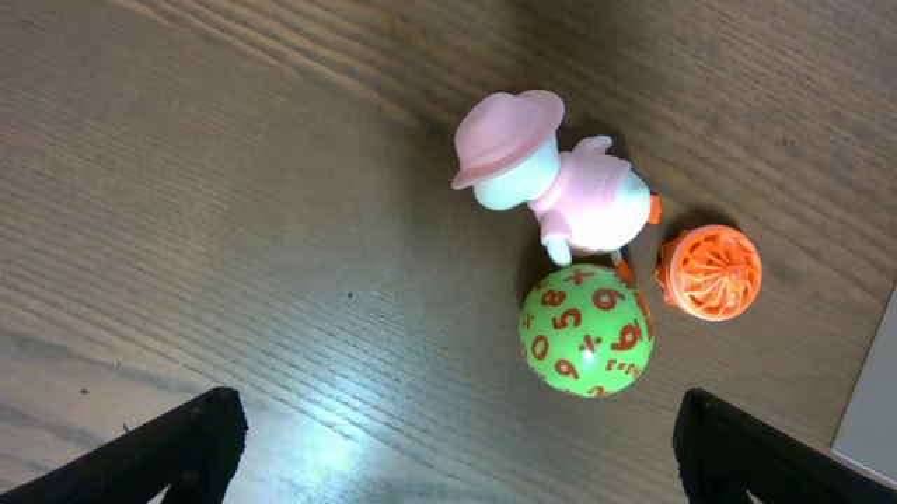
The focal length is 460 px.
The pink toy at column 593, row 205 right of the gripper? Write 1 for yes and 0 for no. 1
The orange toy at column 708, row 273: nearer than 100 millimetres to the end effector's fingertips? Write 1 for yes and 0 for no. 0
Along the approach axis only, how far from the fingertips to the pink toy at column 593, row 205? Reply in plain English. Along the tool axis, the pink toy at column 593, row 205 sits beyond the tool tip by 139 millimetres.
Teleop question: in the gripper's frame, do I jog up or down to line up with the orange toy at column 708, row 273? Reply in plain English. To aim directly at the orange toy at column 708, row 273, the end effector must shift, in its own frame, down.
